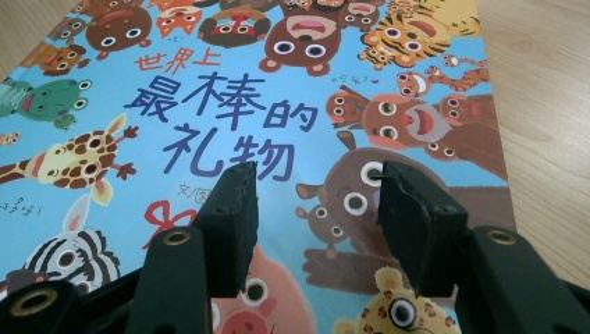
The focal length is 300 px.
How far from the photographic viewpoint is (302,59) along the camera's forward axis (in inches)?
6.57

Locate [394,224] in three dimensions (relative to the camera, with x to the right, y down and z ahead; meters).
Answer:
(0.029, 0.017, 0.087)

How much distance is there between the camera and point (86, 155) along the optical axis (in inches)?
5.61

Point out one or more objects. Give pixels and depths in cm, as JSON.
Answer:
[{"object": "cover", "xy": [210, 105], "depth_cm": 15.4}]

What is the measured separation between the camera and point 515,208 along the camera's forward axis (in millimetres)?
138

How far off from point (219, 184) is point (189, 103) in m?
0.087

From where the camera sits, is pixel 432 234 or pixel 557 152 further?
pixel 557 152

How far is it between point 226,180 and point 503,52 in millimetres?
200

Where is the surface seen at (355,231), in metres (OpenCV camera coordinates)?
(0.023, 0.025, 0.115)

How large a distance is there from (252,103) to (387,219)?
3.61 inches

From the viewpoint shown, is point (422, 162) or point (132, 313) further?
point (422, 162)

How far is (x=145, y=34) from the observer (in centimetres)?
18.9

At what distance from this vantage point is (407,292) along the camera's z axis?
103 millimetres

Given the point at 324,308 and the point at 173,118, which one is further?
the point at 173,118

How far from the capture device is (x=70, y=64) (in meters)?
0.179

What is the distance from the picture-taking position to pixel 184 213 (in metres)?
0.124

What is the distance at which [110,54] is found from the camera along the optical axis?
7.12 inches

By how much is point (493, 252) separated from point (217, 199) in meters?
0.061
